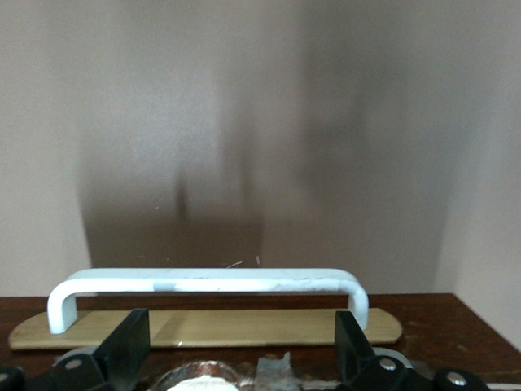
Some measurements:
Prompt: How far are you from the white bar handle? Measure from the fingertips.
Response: 80 millimetres.

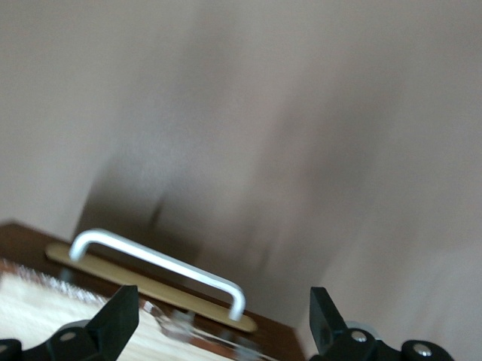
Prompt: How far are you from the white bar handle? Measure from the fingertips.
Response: 154 millimetres.

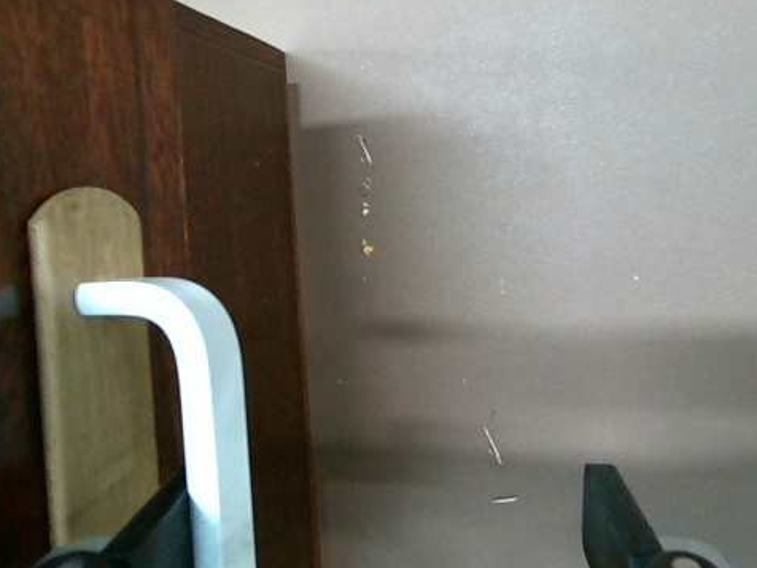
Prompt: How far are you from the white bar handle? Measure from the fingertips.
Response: 72 millimetres.

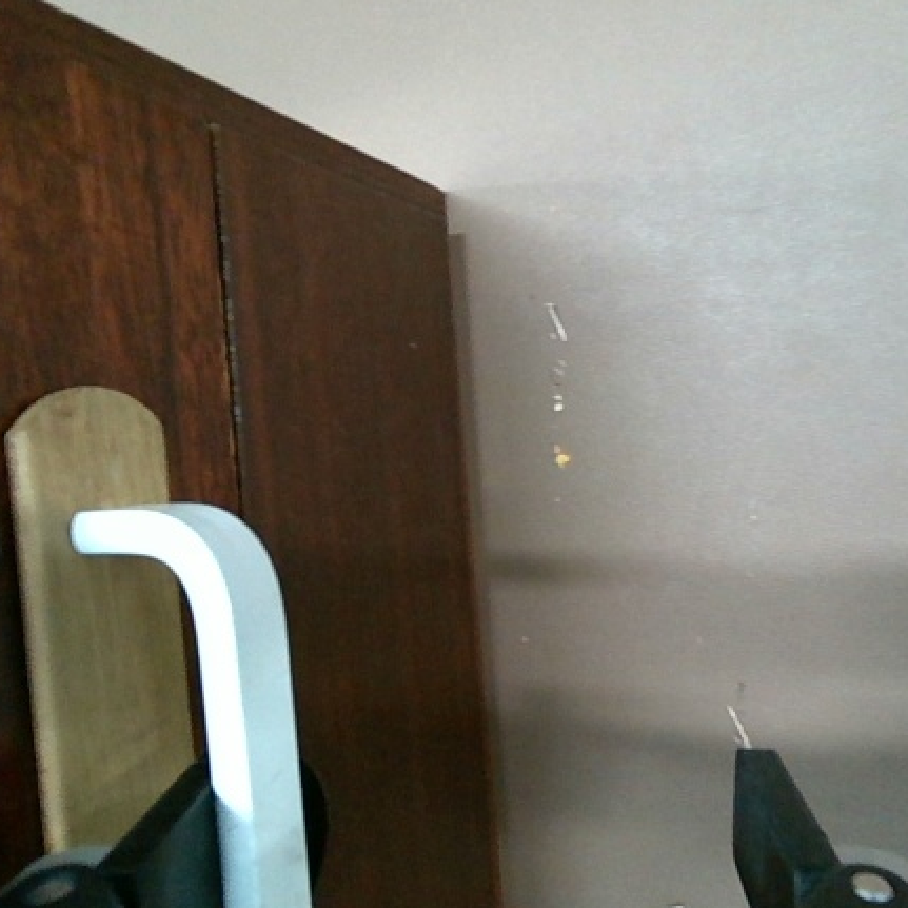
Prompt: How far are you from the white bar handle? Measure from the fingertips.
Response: 73 millimetres.

